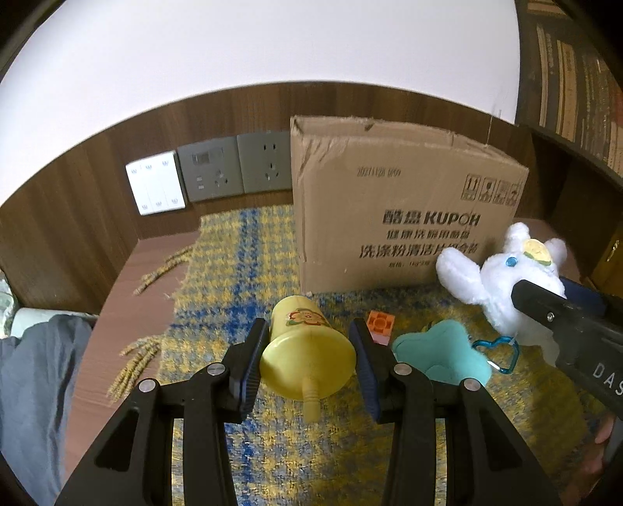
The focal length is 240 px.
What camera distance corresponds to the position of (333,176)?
0.510 ft

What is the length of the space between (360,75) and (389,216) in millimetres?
251

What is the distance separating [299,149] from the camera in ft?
0.478

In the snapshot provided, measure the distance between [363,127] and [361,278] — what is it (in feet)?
0.609

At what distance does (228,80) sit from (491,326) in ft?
1.458

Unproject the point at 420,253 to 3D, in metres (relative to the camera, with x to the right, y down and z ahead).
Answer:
(0.104, -0.009, 0.207)

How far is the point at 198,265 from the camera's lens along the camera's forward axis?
0.902 feet

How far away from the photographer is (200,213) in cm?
33.5

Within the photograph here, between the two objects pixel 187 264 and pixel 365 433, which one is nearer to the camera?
pixel 365 433

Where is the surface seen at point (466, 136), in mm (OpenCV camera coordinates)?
(258, -209, 288)

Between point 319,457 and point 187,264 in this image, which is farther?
point 187,264

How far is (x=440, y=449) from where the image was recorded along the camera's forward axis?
0.381ft

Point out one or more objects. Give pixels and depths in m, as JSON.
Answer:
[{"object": "worktop", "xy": [129, 269], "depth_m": 0.291}, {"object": "yellow cup", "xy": [306, 350], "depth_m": 0.088}, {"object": "yellow-and-blue checked cloth", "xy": [234, 273], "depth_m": 0.264}, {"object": "teal star-shaped toy", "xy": [444, 358], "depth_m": 0.134}, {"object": "white switch plate", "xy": [156, 189], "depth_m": 0.286}]

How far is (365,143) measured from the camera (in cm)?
14.1

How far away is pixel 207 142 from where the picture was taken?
0.872 ft

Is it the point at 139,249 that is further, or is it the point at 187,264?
the point at 139,249

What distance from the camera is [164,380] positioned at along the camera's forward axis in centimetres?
16.1

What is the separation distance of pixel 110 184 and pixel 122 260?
16.2 cm
